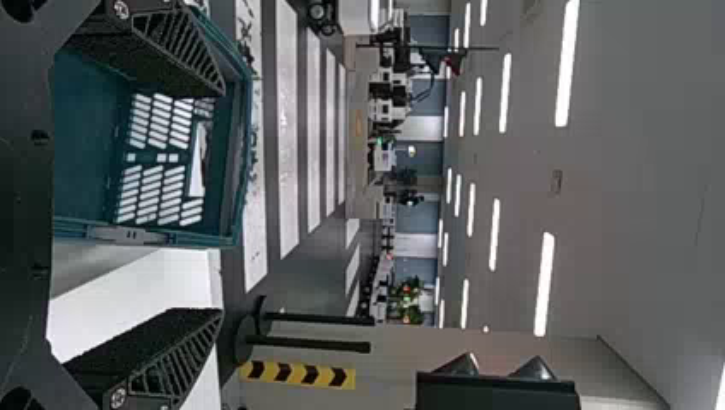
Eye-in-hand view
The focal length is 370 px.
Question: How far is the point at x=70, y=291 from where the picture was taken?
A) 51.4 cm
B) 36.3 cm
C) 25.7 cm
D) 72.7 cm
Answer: B

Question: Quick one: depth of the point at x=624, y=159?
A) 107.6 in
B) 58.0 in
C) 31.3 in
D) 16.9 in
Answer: A

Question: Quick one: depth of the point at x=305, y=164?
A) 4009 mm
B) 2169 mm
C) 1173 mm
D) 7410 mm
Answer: A

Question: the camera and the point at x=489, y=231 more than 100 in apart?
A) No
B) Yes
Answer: B

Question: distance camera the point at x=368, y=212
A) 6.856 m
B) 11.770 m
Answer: A

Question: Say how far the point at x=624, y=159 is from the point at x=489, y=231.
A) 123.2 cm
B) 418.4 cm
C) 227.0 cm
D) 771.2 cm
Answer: B

